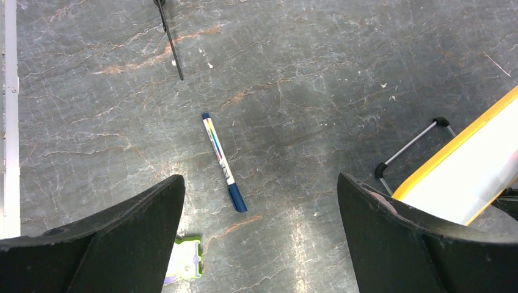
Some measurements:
Find: distance between gripper tips and the marker at x=236, y=198.
roughly 21.1 cm
